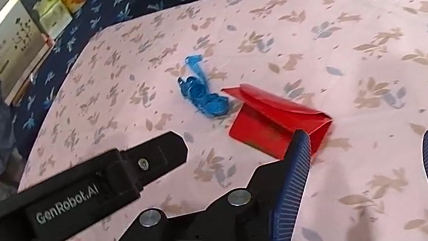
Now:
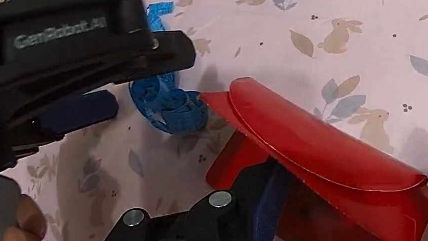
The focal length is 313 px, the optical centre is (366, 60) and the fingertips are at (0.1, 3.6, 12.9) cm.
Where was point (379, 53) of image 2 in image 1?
[311, 68]
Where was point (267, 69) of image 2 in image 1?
[257, 81]
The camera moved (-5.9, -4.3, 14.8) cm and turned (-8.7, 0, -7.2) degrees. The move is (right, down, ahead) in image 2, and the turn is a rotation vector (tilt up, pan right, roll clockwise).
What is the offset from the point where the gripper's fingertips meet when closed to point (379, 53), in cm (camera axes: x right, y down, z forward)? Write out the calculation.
In image 1: (311, 68)
Lens distortion: small
With the camera's turn undone = (311, 68) rotated by (8.7, 0, 7.2) degrees = (313, 13)
Disparity in x = 313 − 379 = -66 px
Pixels from centre = 313 − 366 = -53 px
Depth = (focal length × move right − pixels from centre × move ahead) ÷ disparity = (313 × (-5.9) − (-53) × 14.8) ÷ (-66) = (-1846.7 − (-784.4)) ÷ (-66) = -1062.3 ÷ (-66) = 16.1 cm
Right of the camera = (x − centre x) × depth ÷ focal length = (379 − 366) × 16.1 ÷ 313 = 0.7 cm
Down from the camera = (y − centre y) × depth ÷ focal length = (53 − 60) × 16.1 ÷ 313 = -0.4 cm
From the fingertips = (right, down, depth) − fingertips = (0.7, -0.4, 16.1) − (0.1, 3.6, 12.9) = (0.6, -4.0, 3.2) cm
Between the fingers? no
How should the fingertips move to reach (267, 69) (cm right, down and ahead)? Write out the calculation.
In image 1: (257, 81)
Lens distortion: small
With the camera's turn undone = (257, 81) rotated by (8.7, 0, 7.2) degrees = (258, 20)
Disparity in y = 20 − 69 = -49 px
Pixels from centre = 20 − 60 = -40 px
Depth = (focal length × move down − pixels from centre × move ahead) ÷ disparity = (313 × (-4.3) − (-40) × 14.8) ÷ (-49) = (-1345.9 − (-592)) ÷ (-49) = -753.9 ÷ (-49) = 15.4 cm
Right of the camera ≈ -5.1 cm
Down from the camera ≈ 0.4 cm
From the fingertips = (right, down, depth) − fingertips = (-5.1, 0.4, 15.4) − (0.1, 3.6, 12.9) = (-5.2, -3.2, 2.5) cm
Between the fingers? no
